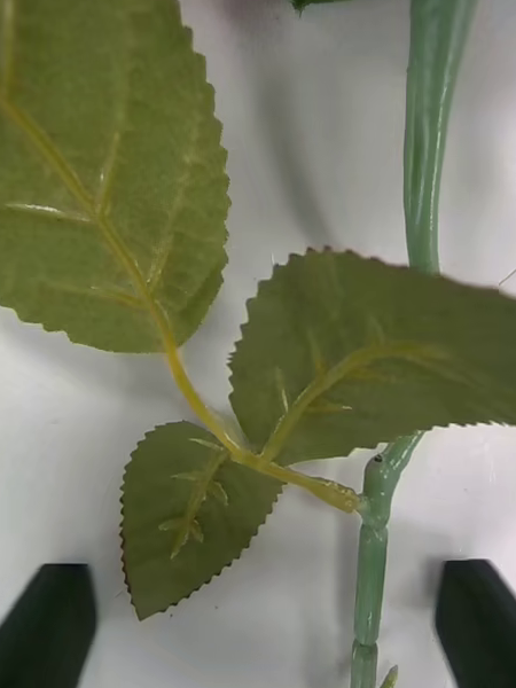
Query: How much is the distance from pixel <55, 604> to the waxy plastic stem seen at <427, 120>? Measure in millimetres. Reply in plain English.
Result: The direct distance between pixel <55, 604> and the waxy plastic stem seen at <427, 120> works out to 115 mm.
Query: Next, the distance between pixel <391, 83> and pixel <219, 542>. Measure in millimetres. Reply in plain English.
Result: From pixel <391, 83> to pixel <219, 542> it is 97 mm.
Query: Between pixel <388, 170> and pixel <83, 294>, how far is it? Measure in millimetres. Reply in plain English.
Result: The vector from pixel <83, 294> to pixel <388, 170> has a length of 59 mm.
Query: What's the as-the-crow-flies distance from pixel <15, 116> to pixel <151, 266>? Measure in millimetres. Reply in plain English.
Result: The Euclidean distance from pixel <15, 116> to pixel <151, 266> measures 23 mm.
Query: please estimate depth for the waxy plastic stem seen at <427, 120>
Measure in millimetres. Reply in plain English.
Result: Seen from the camera, the waxy plastic stem seen at <427, 120> lies at a depth of 83 mm.
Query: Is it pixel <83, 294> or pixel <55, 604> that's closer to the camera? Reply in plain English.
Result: For pixel <83, 294> versus pixel <55, 604>, closer to the camera is pixel <83, 294>.
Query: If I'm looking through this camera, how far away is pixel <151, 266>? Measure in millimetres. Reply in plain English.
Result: The camera sees pixel <151, 266> at a depth of 62 mm.
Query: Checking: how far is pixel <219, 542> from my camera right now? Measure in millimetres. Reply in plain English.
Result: The camera is separated from pixel <219, 542> by 97 mm.
